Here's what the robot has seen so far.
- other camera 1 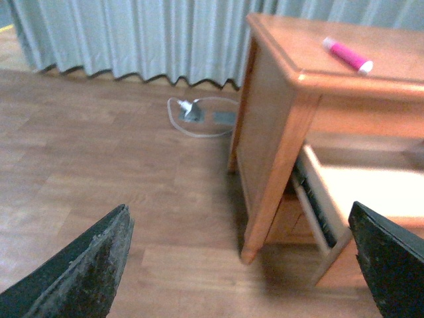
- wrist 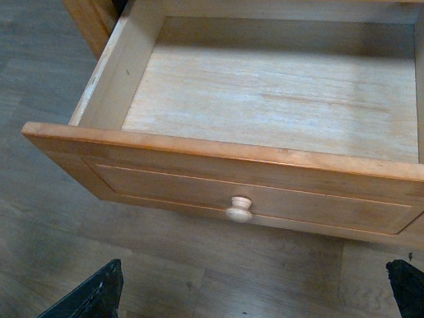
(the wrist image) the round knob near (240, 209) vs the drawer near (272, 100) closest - The round knob
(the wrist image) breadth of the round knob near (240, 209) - 2.0 centimetres
